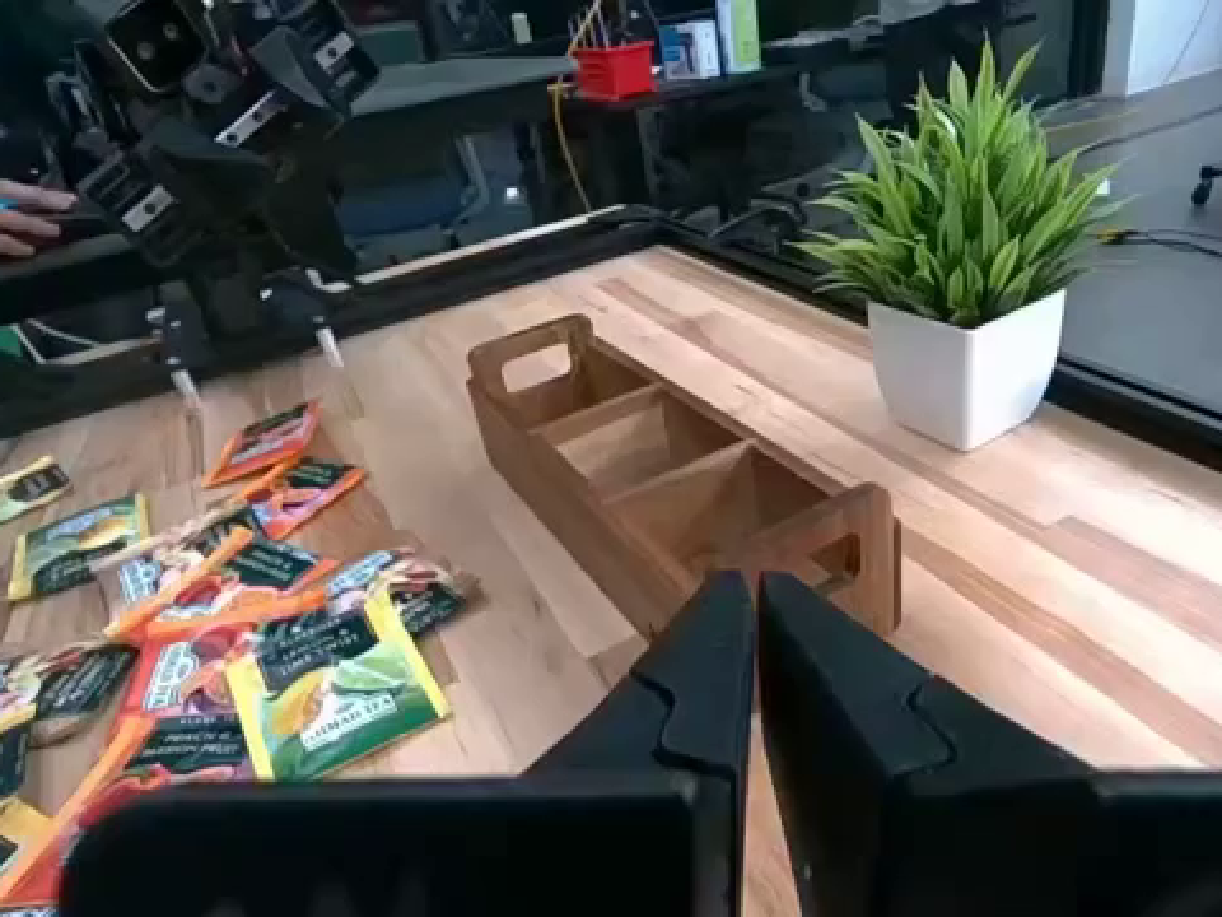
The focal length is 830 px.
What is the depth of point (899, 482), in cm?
38.4
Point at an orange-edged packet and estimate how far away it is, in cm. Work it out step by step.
Position in the image: (276, 436)
Endpoints: (218, 463), (317, 423)
Span in pixels = √((317 − 218)² + (463 − 423)²) = 107 px
Actual span ≈ 6.2 cm
Distance = focal length × actual span / span in pixels = 830 × 6.2 / 107 = 48.1 cm
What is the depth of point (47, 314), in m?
0.877
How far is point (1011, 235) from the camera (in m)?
0.348
